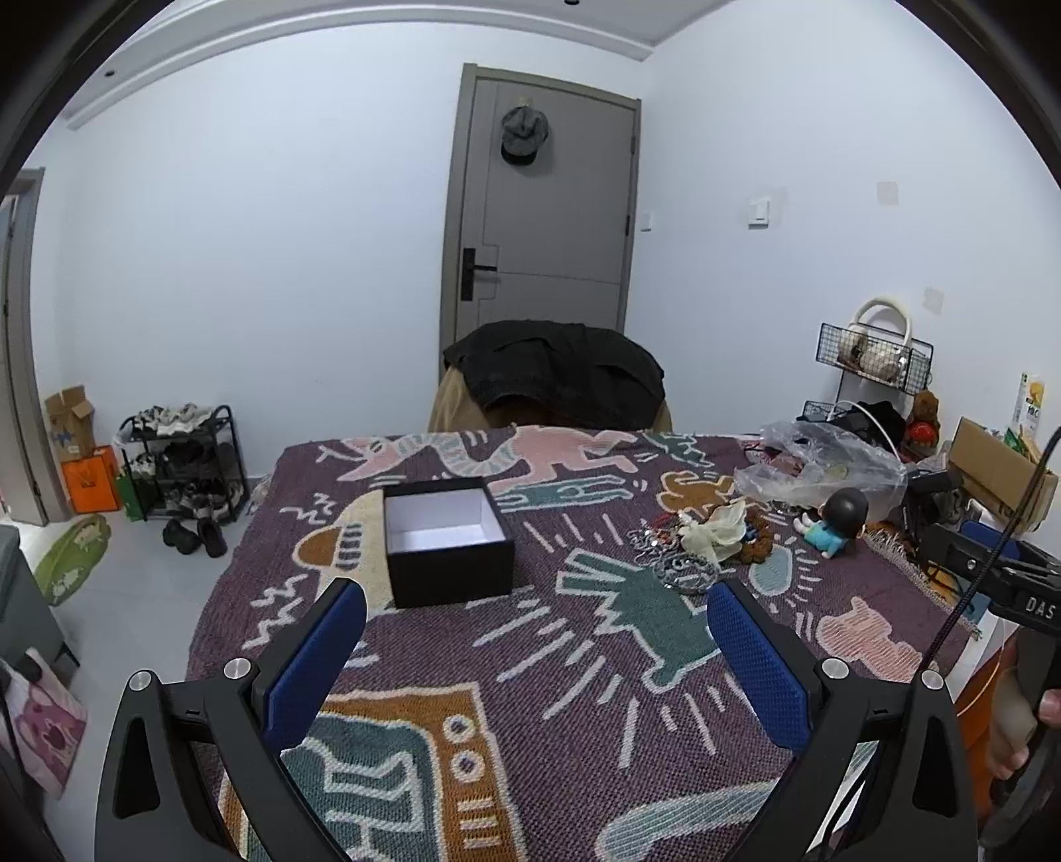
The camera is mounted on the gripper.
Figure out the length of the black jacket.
Approximately 0.494 metres.
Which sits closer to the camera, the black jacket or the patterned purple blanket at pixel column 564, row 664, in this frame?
The patterned purple blanket.
